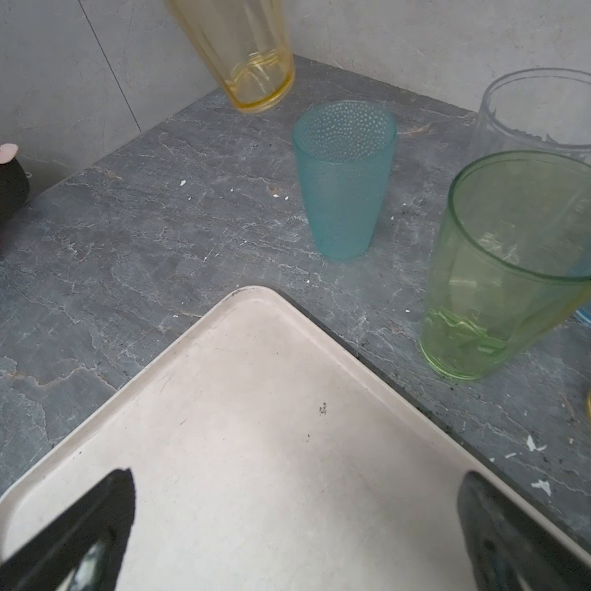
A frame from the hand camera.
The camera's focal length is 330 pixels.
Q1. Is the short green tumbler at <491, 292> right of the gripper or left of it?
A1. right

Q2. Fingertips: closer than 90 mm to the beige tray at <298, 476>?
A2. no

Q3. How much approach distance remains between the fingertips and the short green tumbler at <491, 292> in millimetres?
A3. 80

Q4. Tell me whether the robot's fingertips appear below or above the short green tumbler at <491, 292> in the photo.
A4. below

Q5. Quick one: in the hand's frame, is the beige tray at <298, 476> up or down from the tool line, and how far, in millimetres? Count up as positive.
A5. -121

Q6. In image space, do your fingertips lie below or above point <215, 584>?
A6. above

